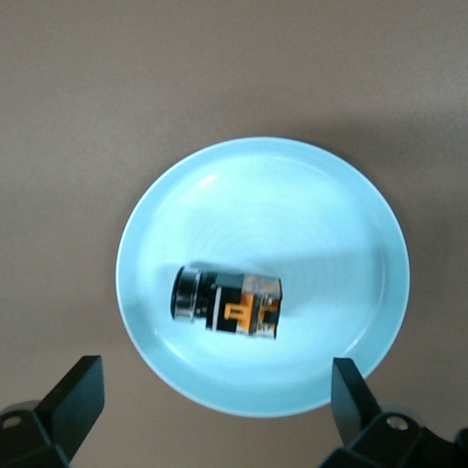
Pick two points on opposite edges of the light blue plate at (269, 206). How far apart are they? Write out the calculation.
Real size ≈ 18.5 cm
Edges: (143, 357), (380, 195)
Size in pixels = √((380 - 143)² + (357 - 195)²) = 287 px
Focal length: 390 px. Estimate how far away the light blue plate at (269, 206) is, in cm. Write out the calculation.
Distance = focal length · real size / size in pixels = 390 · 18.5 / 287 = 25.1 cm
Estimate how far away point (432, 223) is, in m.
0.253
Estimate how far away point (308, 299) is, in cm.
26.2
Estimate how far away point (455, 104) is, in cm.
23.8
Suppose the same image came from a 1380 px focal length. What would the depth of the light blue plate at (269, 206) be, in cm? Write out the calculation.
Distance = focal length · real size / size in pixels = 1380 · 18.5 / 287 = 89.0 cm
